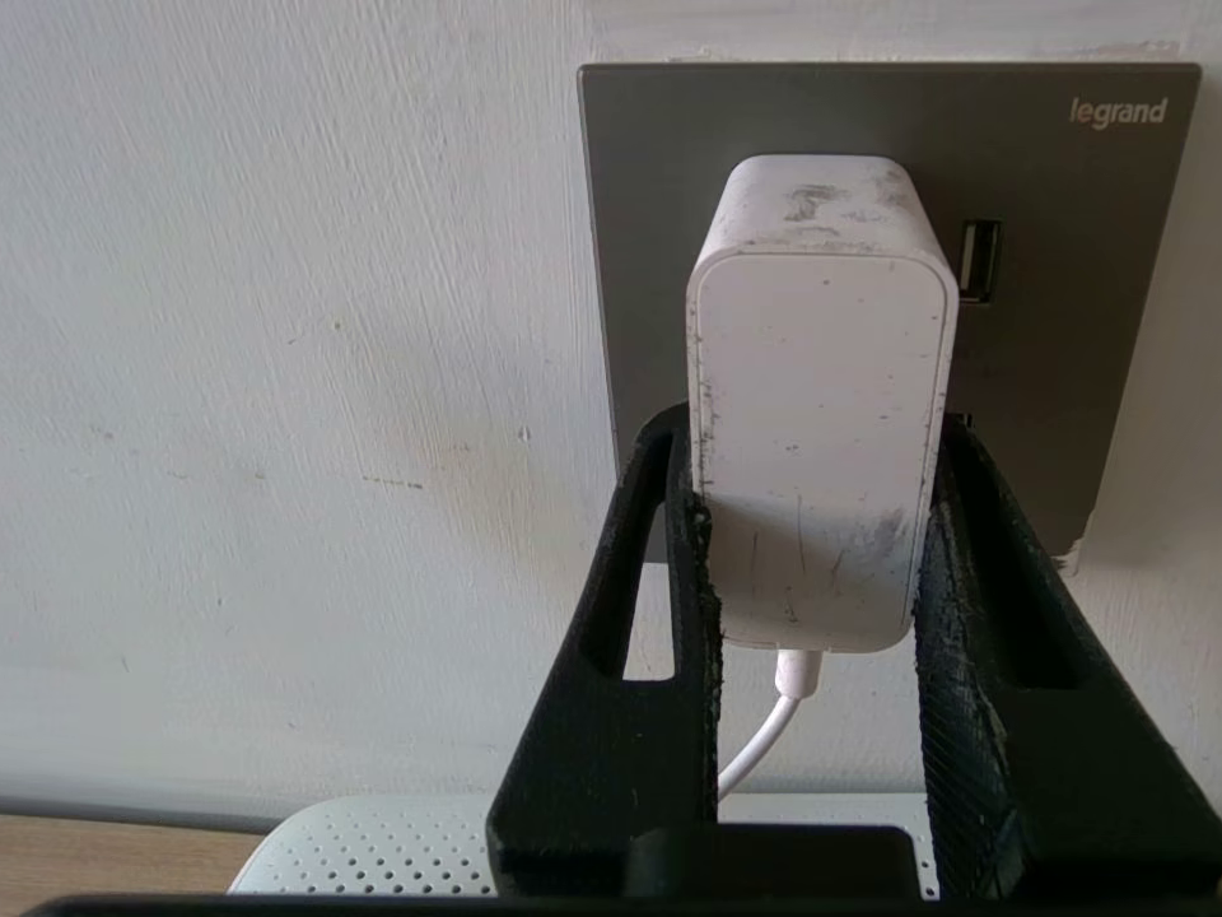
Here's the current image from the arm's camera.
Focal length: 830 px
lens-to-socket distance ... 0.138 m
the adapter size along longest axis ... 0.072 m
true width of the adapter ... 0.031 m
